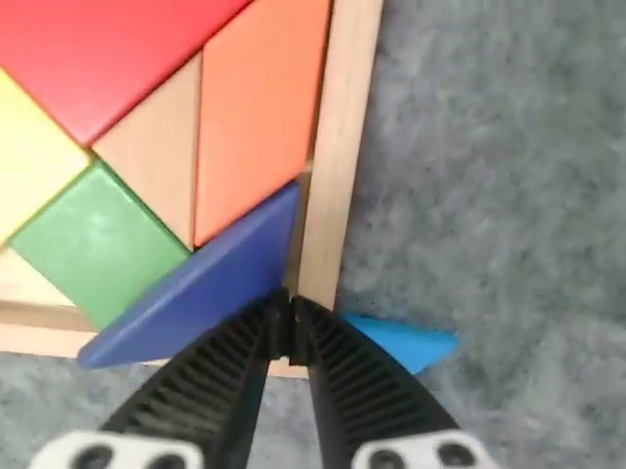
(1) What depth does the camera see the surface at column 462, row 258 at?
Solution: ~12.4 cm
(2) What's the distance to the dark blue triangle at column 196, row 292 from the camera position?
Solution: ~10.8 cm
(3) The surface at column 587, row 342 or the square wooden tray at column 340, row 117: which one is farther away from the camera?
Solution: the surface at column 587, row 342
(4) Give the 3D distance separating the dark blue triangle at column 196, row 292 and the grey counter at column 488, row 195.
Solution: ~7.9 cm
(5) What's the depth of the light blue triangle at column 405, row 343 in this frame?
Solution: ~12.5 cm
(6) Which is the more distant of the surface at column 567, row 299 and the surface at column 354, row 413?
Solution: the surface at column 567, row 299
